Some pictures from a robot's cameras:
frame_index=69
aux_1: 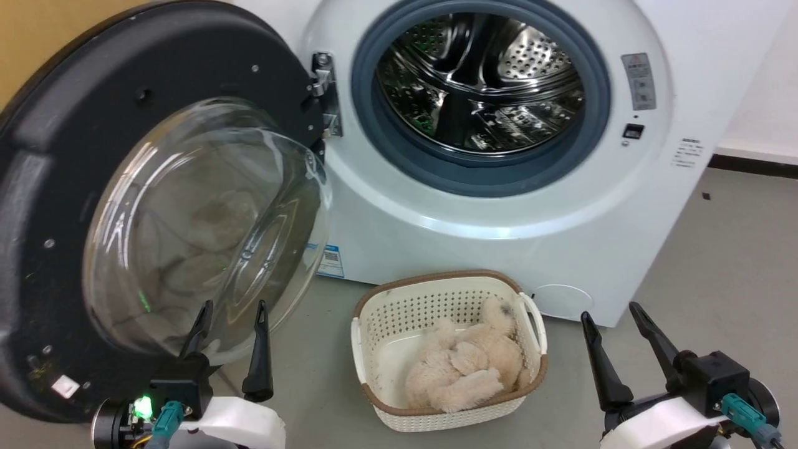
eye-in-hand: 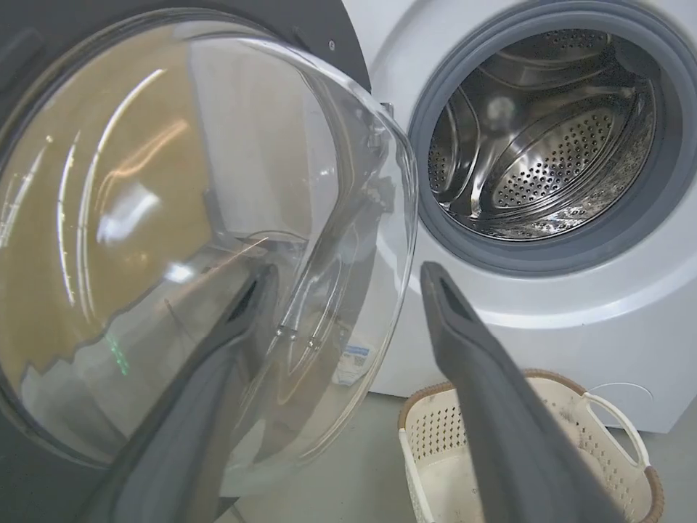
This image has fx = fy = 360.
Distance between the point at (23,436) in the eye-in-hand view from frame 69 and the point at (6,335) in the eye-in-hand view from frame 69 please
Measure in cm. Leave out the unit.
5.6
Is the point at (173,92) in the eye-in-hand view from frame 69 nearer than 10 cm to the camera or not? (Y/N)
N
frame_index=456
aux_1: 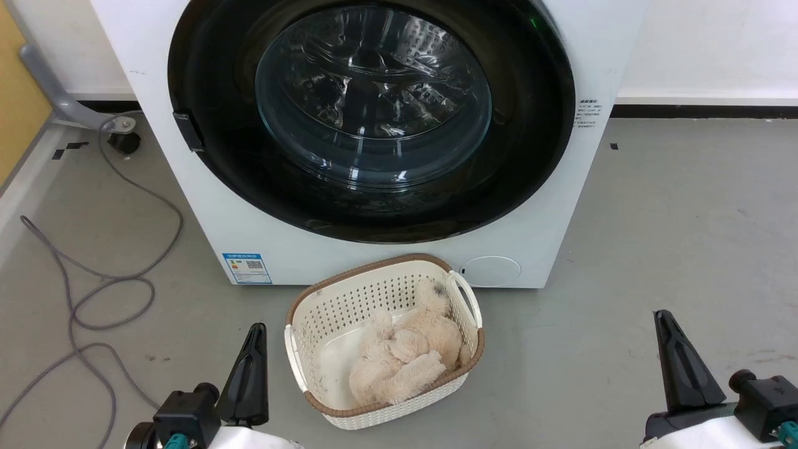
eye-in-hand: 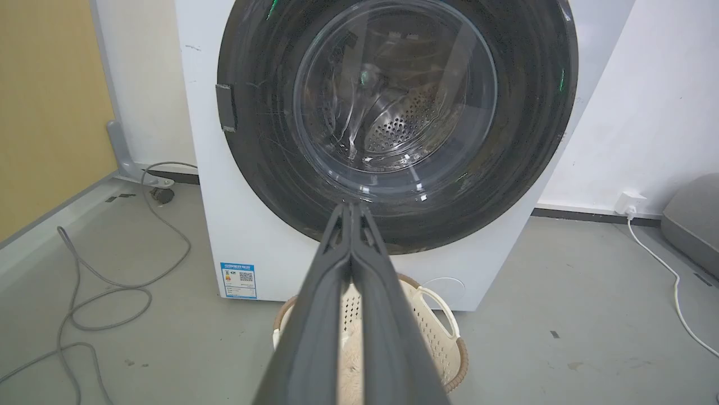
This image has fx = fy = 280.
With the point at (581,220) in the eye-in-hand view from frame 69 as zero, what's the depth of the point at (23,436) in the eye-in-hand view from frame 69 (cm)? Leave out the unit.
-33.4
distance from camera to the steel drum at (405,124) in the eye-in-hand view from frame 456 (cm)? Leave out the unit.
49.2
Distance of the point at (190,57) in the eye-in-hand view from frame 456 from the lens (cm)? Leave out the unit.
37.0
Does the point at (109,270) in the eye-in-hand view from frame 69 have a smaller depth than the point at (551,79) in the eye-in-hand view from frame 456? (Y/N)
Y
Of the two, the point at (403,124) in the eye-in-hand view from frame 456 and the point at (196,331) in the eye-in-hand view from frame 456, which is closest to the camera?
point at (403,124) in the eye-in-hand view from frame 456
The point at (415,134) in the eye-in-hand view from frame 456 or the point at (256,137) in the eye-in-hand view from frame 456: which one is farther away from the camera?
point at (415,134) in the eye-in-hand view from frame 456
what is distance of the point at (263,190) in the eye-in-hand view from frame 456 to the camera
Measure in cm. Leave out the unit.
45.1
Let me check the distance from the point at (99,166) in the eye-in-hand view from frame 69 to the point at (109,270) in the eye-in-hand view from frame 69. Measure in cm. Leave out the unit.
5.1
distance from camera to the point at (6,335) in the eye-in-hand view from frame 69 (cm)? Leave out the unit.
16.2
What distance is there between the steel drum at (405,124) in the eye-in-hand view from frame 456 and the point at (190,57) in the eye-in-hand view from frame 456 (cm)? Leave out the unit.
34.5
